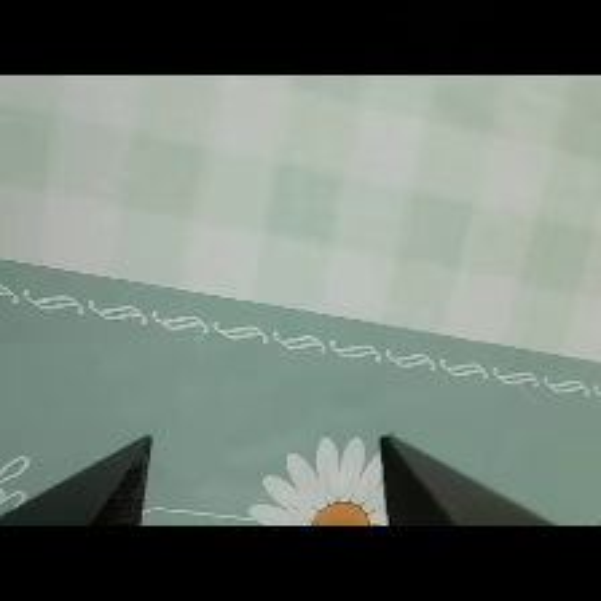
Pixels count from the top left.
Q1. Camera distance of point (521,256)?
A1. 39.5 centimeters

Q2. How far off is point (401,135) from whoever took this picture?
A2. 37.0 centimeters

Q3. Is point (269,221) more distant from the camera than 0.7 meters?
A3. no

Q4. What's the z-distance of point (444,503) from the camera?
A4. 14.8 centimeters

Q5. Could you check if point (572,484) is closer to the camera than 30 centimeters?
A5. no

